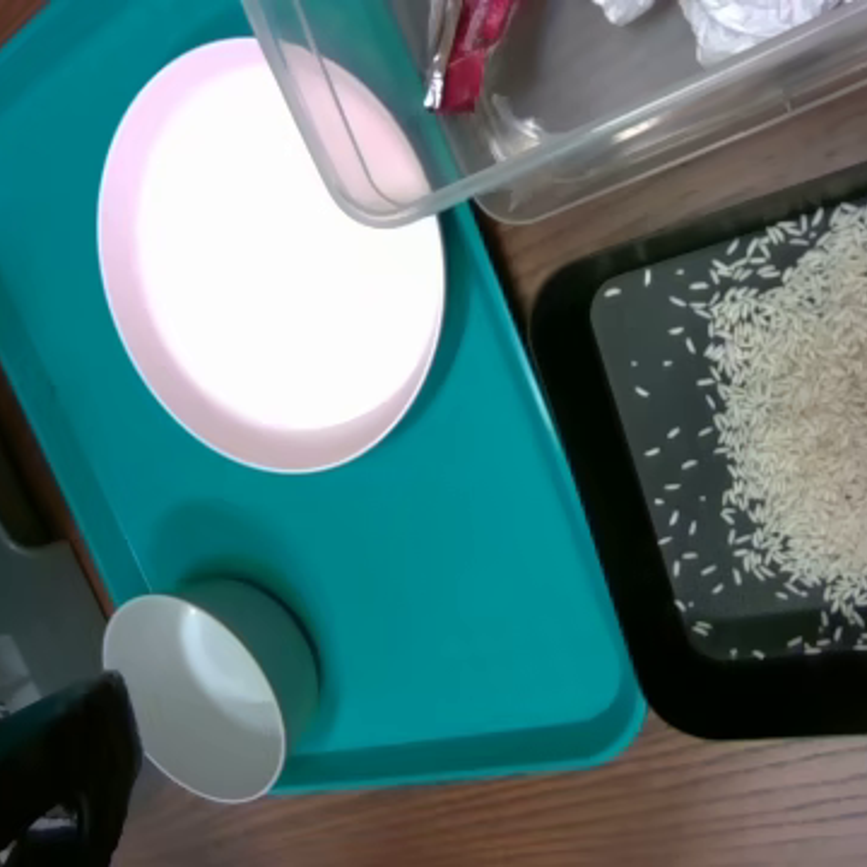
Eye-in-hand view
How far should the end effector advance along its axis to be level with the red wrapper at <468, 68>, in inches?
Still 8.5 inches.

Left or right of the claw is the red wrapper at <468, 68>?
Left, no doubt.

